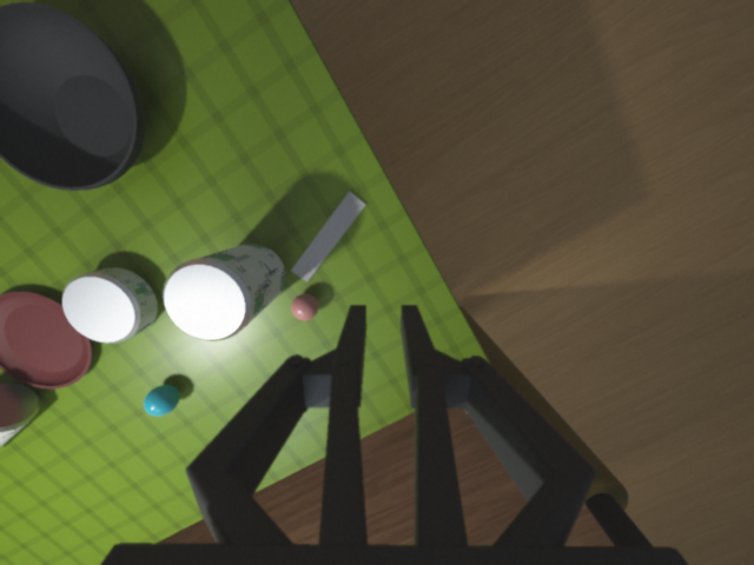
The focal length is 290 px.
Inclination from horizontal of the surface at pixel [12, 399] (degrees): 90 degrees
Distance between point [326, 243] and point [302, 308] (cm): 8 centimetres
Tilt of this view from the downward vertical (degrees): 15 degrees
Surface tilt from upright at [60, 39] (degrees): 46 degrees
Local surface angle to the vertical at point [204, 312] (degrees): 90 degrees
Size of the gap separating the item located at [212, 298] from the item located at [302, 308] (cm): 2 centimetres
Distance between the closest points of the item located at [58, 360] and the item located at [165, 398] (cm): 8 centimetres
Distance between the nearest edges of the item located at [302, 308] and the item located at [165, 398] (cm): 19 centimetres
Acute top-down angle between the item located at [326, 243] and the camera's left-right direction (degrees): 52 degrees
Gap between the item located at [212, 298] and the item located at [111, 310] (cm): 9 centimetres
